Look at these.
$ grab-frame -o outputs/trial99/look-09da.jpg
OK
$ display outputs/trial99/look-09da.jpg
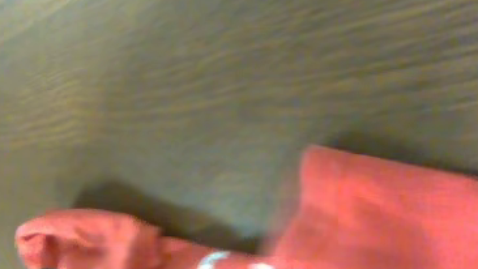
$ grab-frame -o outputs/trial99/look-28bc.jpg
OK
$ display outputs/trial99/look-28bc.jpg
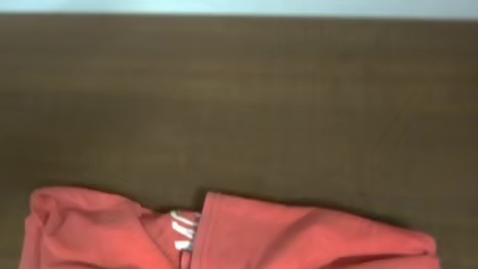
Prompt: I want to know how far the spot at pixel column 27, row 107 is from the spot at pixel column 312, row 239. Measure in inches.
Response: about 15.6 inches

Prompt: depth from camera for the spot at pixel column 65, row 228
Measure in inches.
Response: about 16.6 inches

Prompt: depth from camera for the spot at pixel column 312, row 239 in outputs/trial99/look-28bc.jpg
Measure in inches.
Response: about 16.7 inches

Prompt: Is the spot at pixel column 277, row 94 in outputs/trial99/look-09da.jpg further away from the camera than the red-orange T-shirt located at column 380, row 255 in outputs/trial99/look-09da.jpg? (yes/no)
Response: yes

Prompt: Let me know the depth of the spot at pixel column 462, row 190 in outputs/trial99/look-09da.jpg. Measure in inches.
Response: about 5.4 inches

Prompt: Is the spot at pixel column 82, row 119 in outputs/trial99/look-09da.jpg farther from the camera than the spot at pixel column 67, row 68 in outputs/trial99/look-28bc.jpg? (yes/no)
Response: no

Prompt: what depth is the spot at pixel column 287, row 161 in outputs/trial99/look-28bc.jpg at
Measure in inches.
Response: about 19.8 inches

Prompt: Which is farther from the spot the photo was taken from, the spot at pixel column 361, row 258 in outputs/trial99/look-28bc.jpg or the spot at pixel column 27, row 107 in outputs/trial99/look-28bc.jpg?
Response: the spot at pixel column 27, row 107 in outputs/trial99/look-28bc.jpg

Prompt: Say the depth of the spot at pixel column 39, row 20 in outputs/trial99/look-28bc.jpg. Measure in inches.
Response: about 24.3 inches

